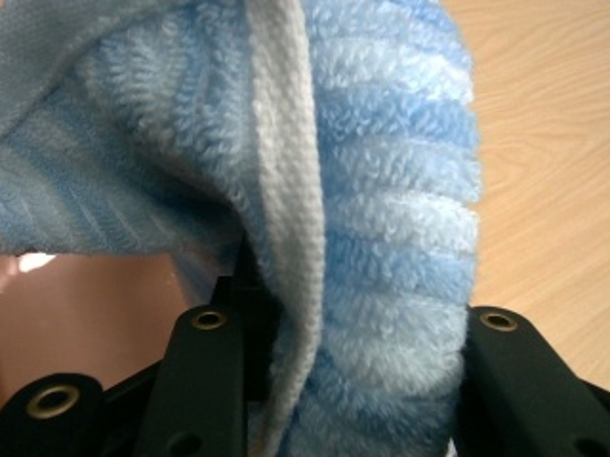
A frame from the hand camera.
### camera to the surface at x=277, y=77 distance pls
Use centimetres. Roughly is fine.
It's 7 centimeters away.

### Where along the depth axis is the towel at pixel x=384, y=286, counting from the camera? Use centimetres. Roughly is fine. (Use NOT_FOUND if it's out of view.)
Estimated at 7 centimeters.

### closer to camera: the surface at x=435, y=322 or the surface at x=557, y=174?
The surface at x=435, y=322, I think.

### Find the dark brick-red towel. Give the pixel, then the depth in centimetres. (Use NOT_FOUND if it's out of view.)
NOT_FOUND

